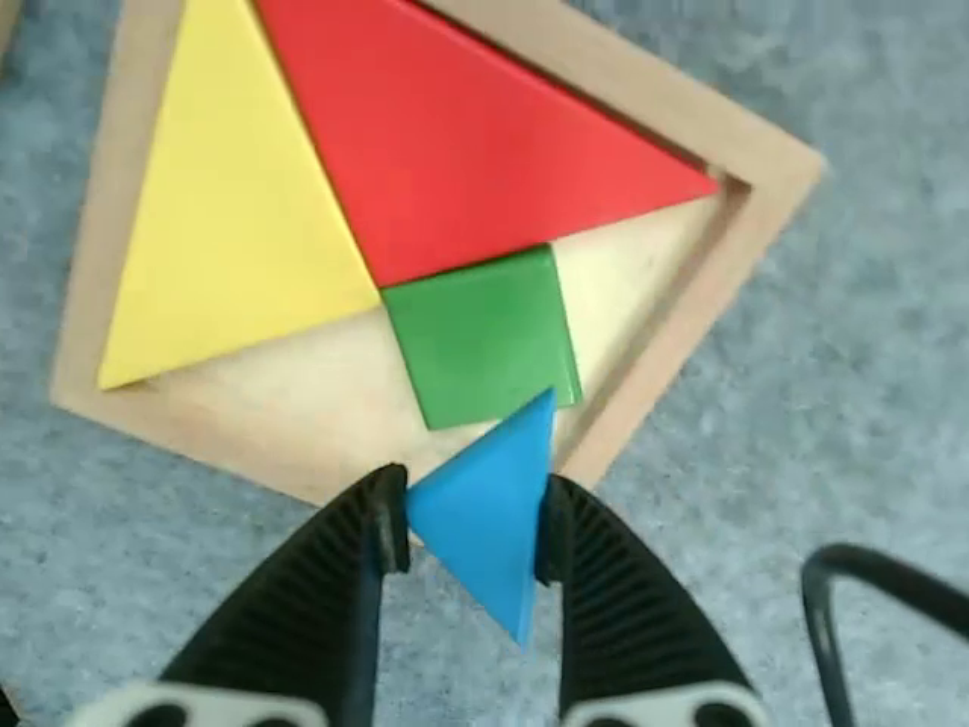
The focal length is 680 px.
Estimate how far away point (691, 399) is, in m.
0.155
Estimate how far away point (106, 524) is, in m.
0.180
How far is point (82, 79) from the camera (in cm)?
12.8
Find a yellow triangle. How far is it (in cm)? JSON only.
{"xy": [229, 227], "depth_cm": 13.2}
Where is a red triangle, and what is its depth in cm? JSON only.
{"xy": [471, 137], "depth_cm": 12.1}
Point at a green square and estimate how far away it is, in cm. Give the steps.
Location: (482, 338)
Endpoints: (407, 366), (567, 322)
Size in the image = √((567 - 407)² + (366 - 322)²) = 166 px
True size ≈ 3.5 cm
Depth = focal length · true size / size in the image = 680 · 3.5 / 166 = 14.3 cm
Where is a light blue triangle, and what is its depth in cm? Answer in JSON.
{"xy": [482, 517], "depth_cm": 11.3}
